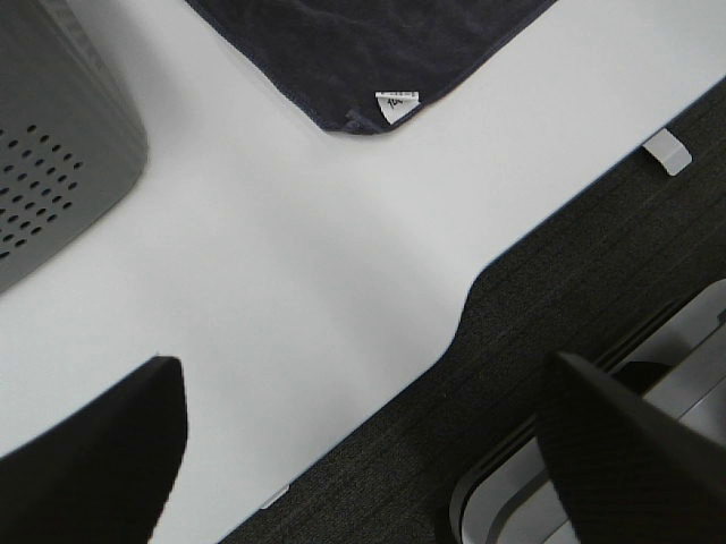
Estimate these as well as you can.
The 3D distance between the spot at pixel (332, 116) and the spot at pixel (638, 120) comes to 0.19 m.
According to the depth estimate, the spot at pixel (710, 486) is 0.07 m from the camera.
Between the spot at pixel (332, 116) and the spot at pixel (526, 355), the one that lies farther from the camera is the spot at pixel (526, 355).
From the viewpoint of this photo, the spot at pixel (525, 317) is 1.05 m away.
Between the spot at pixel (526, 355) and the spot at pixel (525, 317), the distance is 0.07 m.
